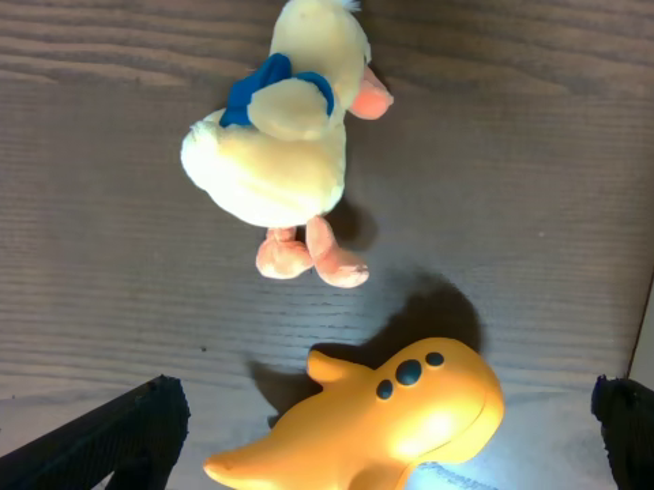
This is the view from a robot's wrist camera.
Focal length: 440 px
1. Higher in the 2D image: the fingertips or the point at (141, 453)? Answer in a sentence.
The fingertips are higher in the 2D image.
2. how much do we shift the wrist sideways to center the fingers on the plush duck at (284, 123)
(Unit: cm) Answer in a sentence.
The TCP must translate sideways to align with the plush duck at (284, 123), by 4.2 centimeters left.
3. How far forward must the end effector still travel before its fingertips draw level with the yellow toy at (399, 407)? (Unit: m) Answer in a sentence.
Measured along the approach axis, the fingertips are short of the yellow toy at (399, 407) by 0.086 meters.
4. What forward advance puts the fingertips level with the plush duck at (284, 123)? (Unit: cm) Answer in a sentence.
Along the tool axis, the plush duck at (284, 123) sits beyond the tool tip by 11.2 centimeters.
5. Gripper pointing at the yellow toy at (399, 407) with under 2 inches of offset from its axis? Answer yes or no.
no
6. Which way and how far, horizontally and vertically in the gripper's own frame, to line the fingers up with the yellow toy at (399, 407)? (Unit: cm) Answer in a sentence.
Aligning the claw with the yellow toy at (399, 407) in the end effector's frame takes 0.6 centimeters right and 9.1 centimeters down.
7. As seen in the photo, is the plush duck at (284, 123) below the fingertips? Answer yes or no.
No.
